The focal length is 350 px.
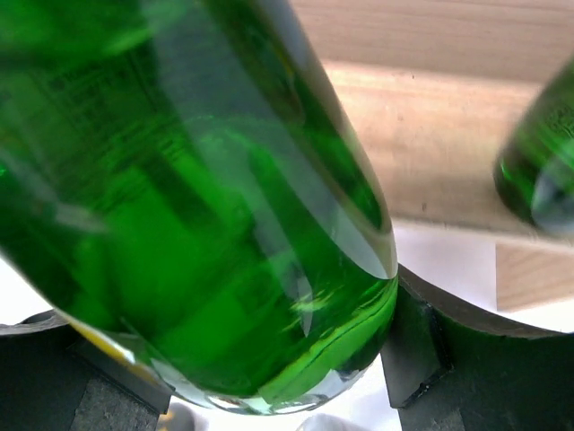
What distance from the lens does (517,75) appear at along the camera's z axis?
0.22 metres

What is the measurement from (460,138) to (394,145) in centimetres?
3.9

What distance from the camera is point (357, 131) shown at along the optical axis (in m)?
0.21

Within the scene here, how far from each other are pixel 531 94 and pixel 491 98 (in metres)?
0.03

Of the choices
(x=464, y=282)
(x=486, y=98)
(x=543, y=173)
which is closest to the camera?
(x=543, y=173)

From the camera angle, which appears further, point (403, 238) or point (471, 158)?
point (403, 238)

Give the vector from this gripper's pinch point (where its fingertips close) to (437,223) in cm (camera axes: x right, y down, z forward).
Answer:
(8.1, -1.3, 3.8)

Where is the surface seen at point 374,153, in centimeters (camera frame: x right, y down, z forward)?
(4.6, -3.4, 20.4)

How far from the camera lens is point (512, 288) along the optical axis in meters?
0.34

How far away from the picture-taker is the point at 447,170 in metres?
0.20

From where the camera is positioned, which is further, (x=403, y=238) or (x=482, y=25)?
(x=403, y=238)

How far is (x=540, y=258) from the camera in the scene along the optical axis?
302mm

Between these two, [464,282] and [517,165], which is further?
[464,282]

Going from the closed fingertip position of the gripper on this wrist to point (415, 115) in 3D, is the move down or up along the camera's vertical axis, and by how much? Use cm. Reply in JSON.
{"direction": "up", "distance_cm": 7.8}

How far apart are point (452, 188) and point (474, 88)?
0.240 feet

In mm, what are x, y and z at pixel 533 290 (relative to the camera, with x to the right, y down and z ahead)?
(211, 68, 308)

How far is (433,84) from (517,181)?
83 millimetres

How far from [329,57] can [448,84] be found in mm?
78

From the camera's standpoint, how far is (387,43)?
23.5 cm

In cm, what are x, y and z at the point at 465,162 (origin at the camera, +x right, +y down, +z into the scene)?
(9.7, -2.9, 19.9)

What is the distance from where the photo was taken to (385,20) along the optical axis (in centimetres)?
24.3

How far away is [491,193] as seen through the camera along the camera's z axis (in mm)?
192

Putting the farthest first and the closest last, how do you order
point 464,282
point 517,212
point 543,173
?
1. point 464,282
2. point 517,212
3. point 543,173

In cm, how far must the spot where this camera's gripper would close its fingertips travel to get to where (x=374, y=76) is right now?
14.2

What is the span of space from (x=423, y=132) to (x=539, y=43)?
0.354 feet

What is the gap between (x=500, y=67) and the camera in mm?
223
